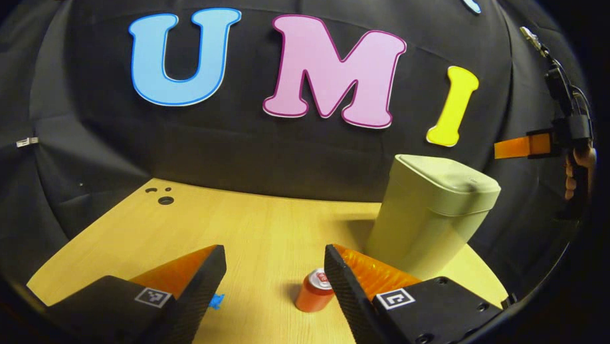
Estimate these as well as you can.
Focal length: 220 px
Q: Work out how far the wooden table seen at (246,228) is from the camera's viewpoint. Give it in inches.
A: 21.4in
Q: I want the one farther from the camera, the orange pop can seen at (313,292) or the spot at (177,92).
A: the spot at (177,92)
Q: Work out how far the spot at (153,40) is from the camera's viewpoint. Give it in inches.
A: 14.1in
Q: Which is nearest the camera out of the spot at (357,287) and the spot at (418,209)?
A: the spot at (357,287)
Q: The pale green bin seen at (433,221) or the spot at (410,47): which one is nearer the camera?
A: the pale green bin seen at (433,221)
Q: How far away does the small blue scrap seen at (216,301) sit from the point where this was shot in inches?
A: 12.2in
